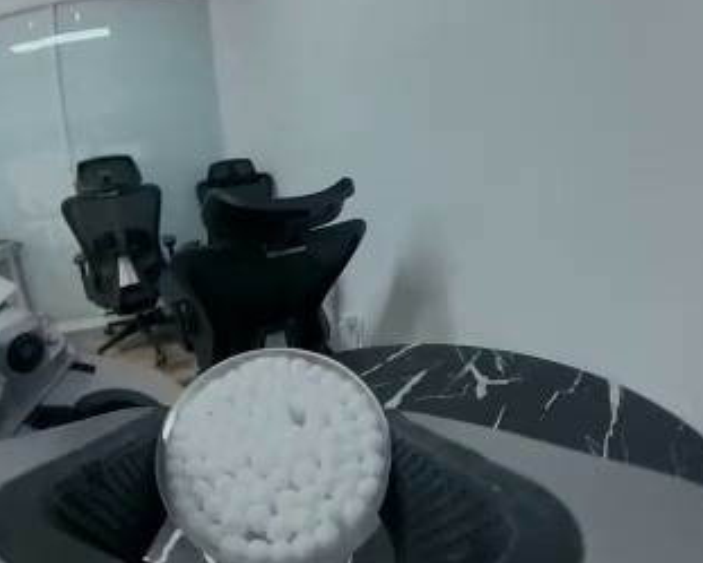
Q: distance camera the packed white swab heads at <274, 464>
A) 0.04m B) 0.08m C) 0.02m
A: B)
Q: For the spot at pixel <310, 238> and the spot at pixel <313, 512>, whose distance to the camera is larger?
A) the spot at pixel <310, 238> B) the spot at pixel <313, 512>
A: A)
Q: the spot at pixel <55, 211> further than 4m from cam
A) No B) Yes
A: A)
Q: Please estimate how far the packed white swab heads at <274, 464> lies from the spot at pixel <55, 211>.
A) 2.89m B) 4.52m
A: A)
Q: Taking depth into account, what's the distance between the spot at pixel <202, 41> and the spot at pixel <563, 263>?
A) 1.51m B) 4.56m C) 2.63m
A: C)
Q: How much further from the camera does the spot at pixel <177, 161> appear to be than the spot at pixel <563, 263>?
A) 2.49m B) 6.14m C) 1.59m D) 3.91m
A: C)
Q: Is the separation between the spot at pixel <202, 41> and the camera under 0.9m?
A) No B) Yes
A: A)
